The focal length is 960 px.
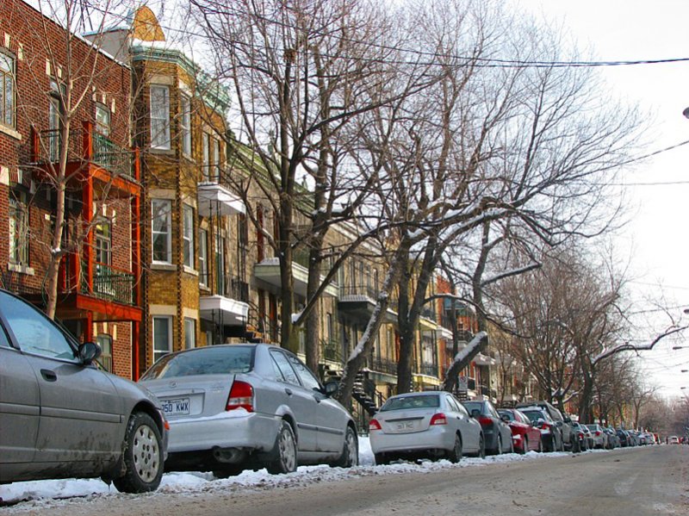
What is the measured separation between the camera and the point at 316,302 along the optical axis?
2270 cm

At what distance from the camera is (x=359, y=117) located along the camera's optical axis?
22.8m

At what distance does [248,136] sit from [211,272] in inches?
375

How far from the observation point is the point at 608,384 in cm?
6925

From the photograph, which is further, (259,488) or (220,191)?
(220,191)

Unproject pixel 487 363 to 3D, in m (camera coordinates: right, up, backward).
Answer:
(11.03, -8.08, -74.06)

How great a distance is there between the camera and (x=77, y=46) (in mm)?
21734

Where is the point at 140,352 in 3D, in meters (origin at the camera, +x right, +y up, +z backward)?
(-5.60, -2.61, -26.48)

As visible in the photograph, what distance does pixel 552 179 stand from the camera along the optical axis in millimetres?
24688

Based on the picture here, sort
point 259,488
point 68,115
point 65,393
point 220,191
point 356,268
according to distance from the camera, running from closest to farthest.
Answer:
point 65,393
point 259,488
point 68,115
point 220,191
point 356,268

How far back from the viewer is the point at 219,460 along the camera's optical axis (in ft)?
35.8

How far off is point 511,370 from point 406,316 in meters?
38.6

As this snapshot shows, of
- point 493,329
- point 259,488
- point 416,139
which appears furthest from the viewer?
point 493,329

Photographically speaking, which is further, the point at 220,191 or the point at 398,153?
the point at 220,191

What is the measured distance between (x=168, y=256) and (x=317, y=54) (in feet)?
31.2

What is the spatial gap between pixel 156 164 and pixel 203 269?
376 cm

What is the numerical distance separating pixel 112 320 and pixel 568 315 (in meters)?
27.7

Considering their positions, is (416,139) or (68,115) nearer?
(68,115)

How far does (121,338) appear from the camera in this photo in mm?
24812

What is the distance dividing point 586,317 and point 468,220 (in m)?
24.0

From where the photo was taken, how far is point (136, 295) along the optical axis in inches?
1022

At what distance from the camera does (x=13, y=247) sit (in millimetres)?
20750

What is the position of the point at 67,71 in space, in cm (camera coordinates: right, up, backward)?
(-440, 297, -1530)
